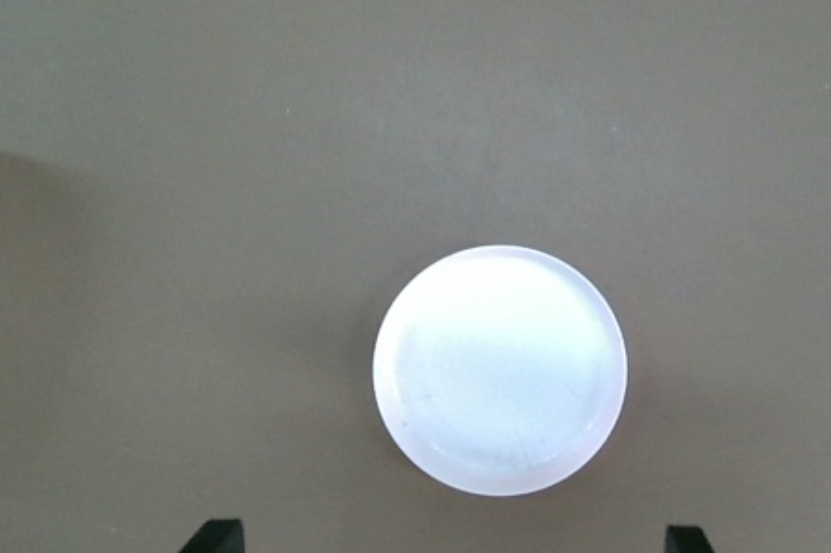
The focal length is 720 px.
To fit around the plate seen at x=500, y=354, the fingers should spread 18.6 centimetres.
